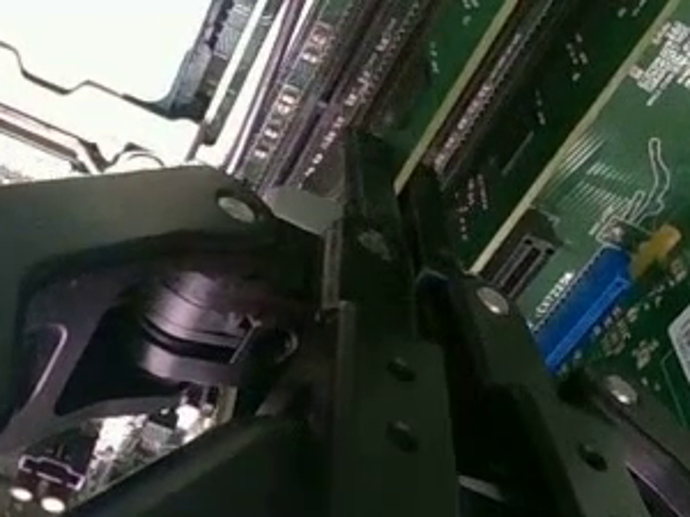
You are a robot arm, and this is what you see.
the depth at the spot at pixel (424, 313)? Use a full sentence.
The distance from the camera to the spot at pixel (424, 313) is 5.2 inches.
At what distance from the camera does the spot at pixel (665, 382) appear? Use a full sentence.
The spot at pixel (665, 382) has a depth from the camera of 6.1 inches.
How far is the spot at pixel (631, 210) from where the picture was taken? Use a full sentence.
Relative to the camera, the spot at pixel (631, 210) sits at a depth of 7.0 inches.
